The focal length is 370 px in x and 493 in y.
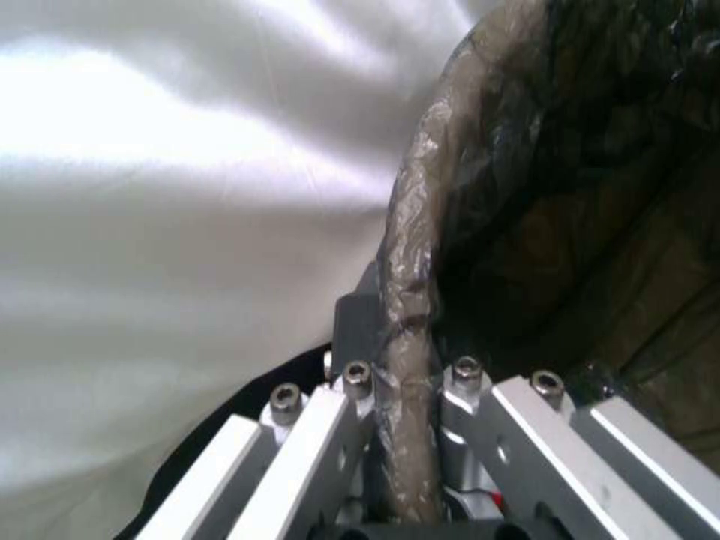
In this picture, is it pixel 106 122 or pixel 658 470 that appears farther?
pixel 106 122

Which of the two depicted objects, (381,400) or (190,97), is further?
(190,97)

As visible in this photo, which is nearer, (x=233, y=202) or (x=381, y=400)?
(x=381, y=400)

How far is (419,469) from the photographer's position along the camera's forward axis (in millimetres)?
93

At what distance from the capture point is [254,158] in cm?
15.4

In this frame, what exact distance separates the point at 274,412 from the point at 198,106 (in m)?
0.099

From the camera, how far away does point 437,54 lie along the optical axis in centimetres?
18.9

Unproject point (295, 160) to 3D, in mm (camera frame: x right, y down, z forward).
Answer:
(-28, -38, 165)

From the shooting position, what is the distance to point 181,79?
140 mm

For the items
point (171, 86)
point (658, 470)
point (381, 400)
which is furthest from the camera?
point (171, 86)

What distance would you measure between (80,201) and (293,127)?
8.3 centimetres

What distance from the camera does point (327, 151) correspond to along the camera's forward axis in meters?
0.173

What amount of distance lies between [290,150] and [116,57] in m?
0.068

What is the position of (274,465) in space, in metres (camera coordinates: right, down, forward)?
(-0.018, 0.030, 0.076)

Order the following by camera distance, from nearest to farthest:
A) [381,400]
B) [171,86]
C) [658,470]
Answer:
[658,470], [381,400], [171,86]

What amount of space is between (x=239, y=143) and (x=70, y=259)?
6.9cm

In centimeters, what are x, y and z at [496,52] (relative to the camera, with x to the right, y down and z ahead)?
(4.6, -5.5, 12.1)

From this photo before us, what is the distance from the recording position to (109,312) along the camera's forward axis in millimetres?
139

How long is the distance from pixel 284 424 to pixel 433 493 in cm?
4.1

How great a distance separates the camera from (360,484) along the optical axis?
0.328 ft

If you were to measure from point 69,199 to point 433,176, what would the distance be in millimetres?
124

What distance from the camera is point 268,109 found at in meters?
0.157

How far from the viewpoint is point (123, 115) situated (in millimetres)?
131
